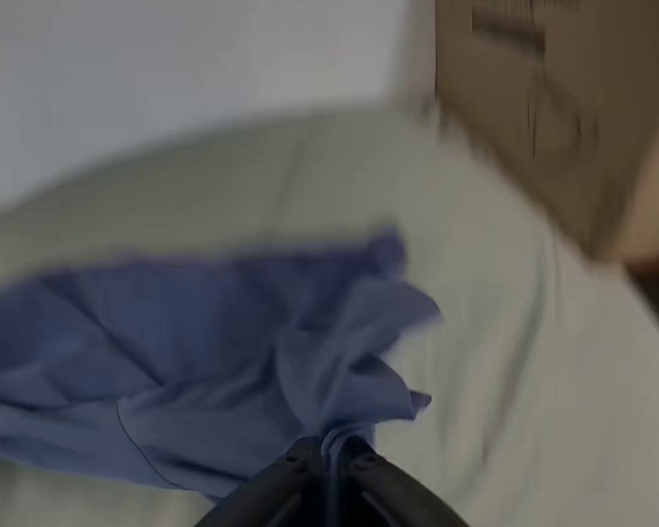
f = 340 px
How much distance lies between point [522, 268] and point [530, 407], point to point (metres)? No need to be exact. Answer: 0.13
What is the distance between the camera and point [624, 352] (metres)? No need to be exact. Answer: 0.21
How far are point [361, 156] and point [495, 373] from each other (metres)? No need to be exact. Answer: 0.33
From where this photo was taken, how far away is point [402, 80] (metres)? No need to be exact. Answer: 0.72
How much distance lies between point [39, 228] and point [624, 352], point to point (metres)? No need to be exact. Answer: 0.82
